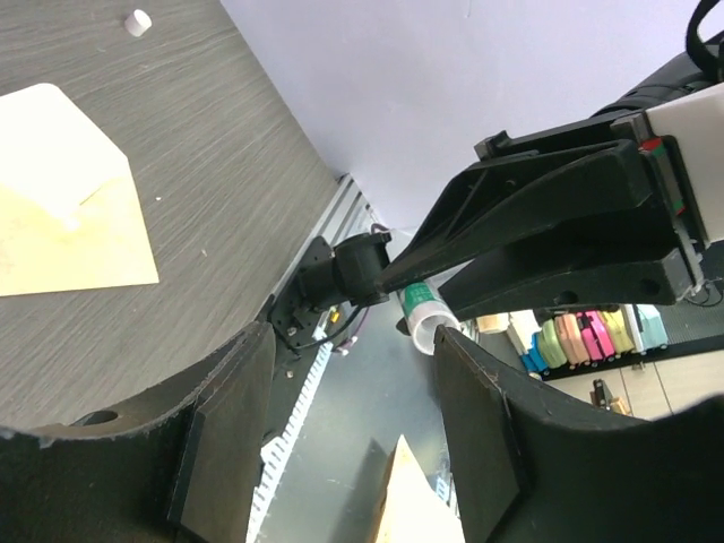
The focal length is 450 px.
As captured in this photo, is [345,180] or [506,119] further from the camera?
[345,180]

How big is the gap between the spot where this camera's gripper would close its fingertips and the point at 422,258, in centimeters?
7.1

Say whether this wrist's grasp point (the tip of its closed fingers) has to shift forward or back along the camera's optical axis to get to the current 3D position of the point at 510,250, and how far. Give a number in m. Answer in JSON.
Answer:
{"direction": "forward", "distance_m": 0.078}

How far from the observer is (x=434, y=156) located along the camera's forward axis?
2.569 feet

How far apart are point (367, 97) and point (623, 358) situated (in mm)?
5042

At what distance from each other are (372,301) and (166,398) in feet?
1.525

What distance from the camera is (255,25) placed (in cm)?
70.6

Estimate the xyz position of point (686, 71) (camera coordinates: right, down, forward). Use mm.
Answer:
(157, -98, 213)

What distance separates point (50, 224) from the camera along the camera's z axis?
0.359m

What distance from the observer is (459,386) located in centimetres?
10.7

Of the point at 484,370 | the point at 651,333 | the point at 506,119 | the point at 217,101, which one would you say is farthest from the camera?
the point at 651,333

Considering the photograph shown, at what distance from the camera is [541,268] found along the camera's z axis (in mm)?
198

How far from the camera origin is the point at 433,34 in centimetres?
66.1

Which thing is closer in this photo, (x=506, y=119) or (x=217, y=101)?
(x=217, y=101)

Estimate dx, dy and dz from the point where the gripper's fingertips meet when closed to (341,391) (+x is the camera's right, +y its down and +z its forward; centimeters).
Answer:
(-2.7, 14.6, 47.0)

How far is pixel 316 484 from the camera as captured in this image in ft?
1.716

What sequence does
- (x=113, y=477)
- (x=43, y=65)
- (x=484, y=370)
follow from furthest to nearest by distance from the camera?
(x=43, y=65) > (x=484, y=370) > (x=113, y=477)

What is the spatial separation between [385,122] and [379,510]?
597mm

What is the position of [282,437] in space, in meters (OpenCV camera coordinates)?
(-0.091, 0.185, 0.501)

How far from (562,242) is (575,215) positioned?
3.6 cm

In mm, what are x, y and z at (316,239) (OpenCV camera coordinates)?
(-71, -52, 673)

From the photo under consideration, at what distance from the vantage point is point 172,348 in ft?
1.378

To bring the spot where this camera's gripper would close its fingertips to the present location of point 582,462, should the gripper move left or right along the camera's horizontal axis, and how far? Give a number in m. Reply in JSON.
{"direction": "right", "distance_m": 0.029}

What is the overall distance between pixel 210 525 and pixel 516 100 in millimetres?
742

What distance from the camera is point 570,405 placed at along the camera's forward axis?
7.6cm

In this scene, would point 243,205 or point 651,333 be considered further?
point 651,333

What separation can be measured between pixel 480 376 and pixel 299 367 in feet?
1.600
